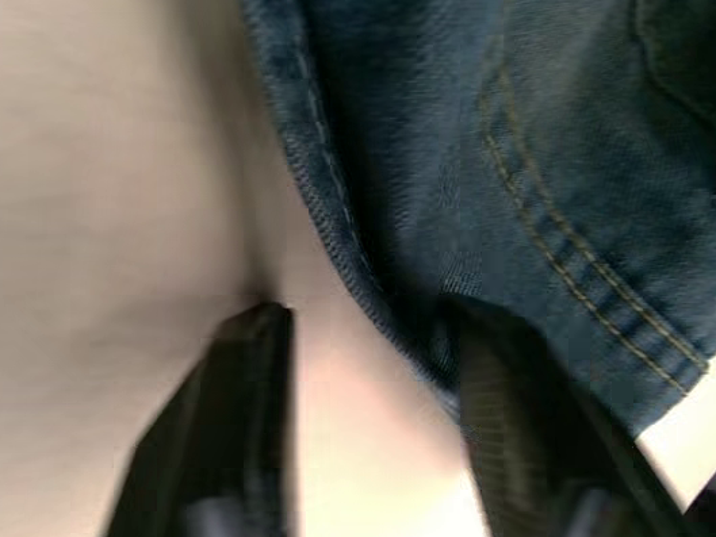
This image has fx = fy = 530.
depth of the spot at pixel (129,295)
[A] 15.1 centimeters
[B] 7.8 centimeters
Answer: [B]
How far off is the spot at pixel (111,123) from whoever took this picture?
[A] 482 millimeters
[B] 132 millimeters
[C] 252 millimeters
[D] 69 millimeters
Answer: [D]
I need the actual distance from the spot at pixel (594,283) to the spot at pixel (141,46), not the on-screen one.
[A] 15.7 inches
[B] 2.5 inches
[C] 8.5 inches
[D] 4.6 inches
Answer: [D]
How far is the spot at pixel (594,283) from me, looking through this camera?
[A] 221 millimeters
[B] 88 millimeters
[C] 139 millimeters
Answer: [C]
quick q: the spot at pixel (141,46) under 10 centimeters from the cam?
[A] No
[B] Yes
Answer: [B]
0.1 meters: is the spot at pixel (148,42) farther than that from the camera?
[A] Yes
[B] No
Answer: [B]
